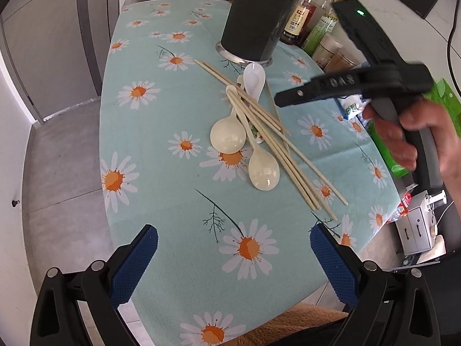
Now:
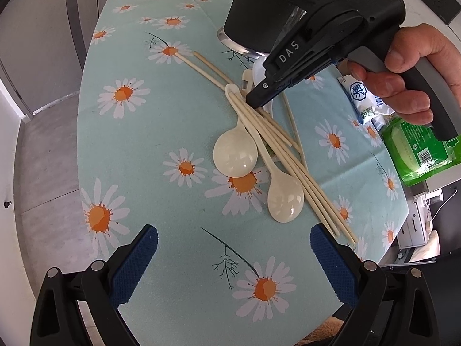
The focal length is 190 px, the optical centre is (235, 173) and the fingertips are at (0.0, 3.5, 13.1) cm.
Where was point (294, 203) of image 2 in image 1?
[270, 175]
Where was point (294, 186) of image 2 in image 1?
[273, 161]
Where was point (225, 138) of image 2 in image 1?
[220, 124]
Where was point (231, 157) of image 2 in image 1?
[225, 139]
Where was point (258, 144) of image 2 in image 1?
[247, 130]
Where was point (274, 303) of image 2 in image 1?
[258, 263]
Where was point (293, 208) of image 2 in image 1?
[269, 180]
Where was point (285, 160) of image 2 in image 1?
[267, 142]
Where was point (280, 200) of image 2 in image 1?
[260, 172]
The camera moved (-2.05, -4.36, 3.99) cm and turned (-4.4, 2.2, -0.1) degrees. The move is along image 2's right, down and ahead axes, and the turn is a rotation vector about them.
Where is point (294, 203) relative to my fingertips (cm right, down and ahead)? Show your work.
Same point in image 1: (270, 175)
Lens distortion: small
Without the rotation = (270, 175) rotated by (4.4, -2.2, 0.1) degrees = (263, 160)
Shift in y = 160 − 203 = -43 px
Pixels from centre = 160 − 173 = -13 px
Depth = (focal length × move down − pixels from centre × move ahead) ÷ shift = (190 × (-4.36) − (-13) × 3.99) ÷ (-43) = (-828.4 − (-51.87)) ÷ (-43) = -776.53 ÷ (-43) = 18.1 cm
Right of the camera ≈ 5.8 cm
Down from the camera ≈ 2.9 cm
From the fingertips = (right, down, depth) − fingertips = (5.8, 2.9, 18.1) − (0.0, 3.5, 13.1) = (5.8, -0.6, 5.0) cm
Between the fingers? no
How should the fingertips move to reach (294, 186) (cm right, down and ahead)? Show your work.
Same point in image 1: (273, 161)
Lens distortion: small
Without the rotation = (273, 161) rotated by (4.4, -2.2, 0.1) degrees = (266, 146)
Shift in y = 146 − 186 = -40 px
Pixels from centre = 146 − 173 = -27 px
Depth = (focal length × move down − pixels from centre × move ahead) ÷ shift = (190 × (-4.36) − (-27) × 3.99) ÷ (-40) = (-828.4 − (-107.73)) ÷ (-40) = -720.67 ÷ (-40) = 18.0 cm
Right of the camera = (x − centre x) × depth ÷ focal length = (294 − 235) × 18.0 ÷ 190 = 5.6 cm
Down from the camera = (y − centre y) × depth ÷ focal length = (186 − 173) × 18.0 ÷ 190 = 1.2 cm
From the fingertips = (right, down, depth) − fingertips = (5.6, 1.2, 18.0) − (0.0, 3.5, 13.1) = (5.6, -2.3, 4.9) cm
Between the fingers? no
